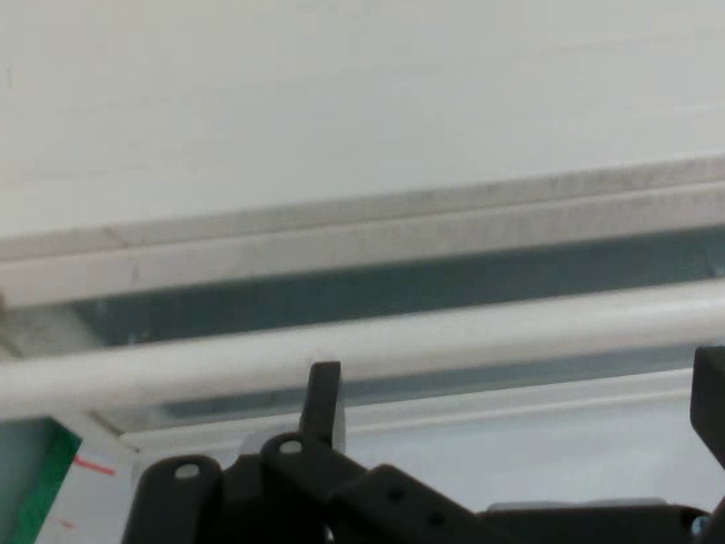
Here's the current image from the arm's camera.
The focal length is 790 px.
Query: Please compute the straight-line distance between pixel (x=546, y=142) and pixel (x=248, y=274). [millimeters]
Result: 126
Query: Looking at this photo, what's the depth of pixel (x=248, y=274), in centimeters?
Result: 31.9
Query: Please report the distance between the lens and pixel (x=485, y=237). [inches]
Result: 12.3
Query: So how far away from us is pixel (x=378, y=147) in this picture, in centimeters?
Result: 29.7
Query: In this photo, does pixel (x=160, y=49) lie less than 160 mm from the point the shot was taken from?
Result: No
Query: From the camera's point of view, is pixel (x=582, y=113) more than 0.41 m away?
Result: No
